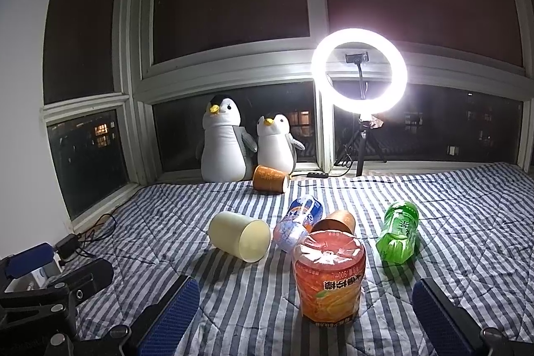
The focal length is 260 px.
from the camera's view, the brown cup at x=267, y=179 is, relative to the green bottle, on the left.
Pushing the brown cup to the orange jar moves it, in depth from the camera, closer
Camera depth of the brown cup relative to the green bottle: farther.
